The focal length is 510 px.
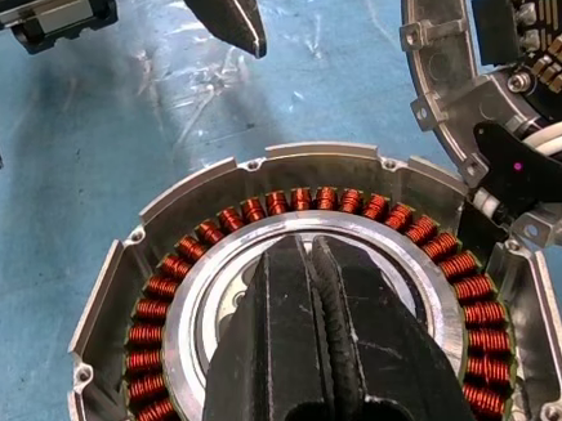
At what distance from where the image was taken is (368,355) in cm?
6.4

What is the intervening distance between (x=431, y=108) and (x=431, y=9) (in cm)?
2.2

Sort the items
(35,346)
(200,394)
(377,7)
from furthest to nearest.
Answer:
(377,7) > (35,346) > (200,394)

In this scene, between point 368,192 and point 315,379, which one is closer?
point 315,379

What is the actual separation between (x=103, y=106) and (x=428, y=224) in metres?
0.167

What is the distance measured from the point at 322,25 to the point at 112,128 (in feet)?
0.387

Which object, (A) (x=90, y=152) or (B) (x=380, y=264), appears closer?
(B) (x=380, y=264)

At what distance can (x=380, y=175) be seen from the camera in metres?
0.133

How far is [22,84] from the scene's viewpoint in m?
0.253

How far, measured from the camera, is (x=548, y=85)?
10.5cm

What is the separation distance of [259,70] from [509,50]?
14.2cm

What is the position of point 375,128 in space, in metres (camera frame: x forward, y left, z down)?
(0.197, -0.036, -0.031)

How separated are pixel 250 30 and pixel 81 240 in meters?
0.091

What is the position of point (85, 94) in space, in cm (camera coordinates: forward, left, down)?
(23.7, 9.4, -5.6)

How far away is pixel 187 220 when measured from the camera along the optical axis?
0.132 metres

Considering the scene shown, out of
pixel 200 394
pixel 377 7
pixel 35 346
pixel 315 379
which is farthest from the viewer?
pixel 377 7

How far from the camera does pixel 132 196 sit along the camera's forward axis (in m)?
0.185

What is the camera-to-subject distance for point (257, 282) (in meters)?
0.083

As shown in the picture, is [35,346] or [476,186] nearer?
[476,186]

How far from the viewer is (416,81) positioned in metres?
0.123

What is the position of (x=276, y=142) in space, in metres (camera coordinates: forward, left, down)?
(0.198, 0.002, -0.026)

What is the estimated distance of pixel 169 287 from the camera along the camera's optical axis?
0.117 m

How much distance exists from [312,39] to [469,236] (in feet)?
0.521
